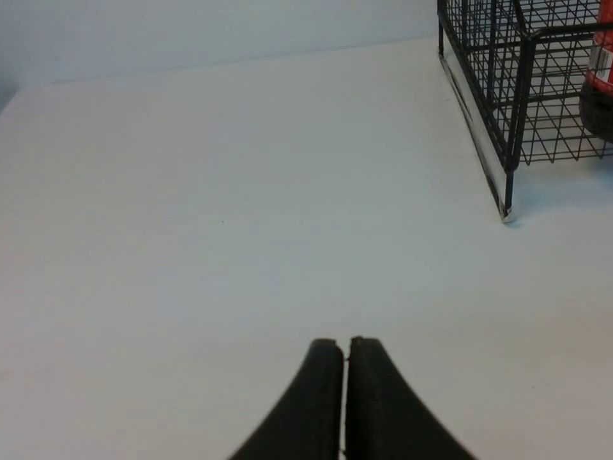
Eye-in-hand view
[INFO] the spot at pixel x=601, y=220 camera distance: 0.34 m
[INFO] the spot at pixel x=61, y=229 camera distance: 0.38 m
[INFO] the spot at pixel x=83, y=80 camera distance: 0.56 m
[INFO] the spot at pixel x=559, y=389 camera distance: 0.25 m
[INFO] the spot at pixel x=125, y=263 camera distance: 0.35 m
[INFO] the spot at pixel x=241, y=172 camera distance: 0.41 m
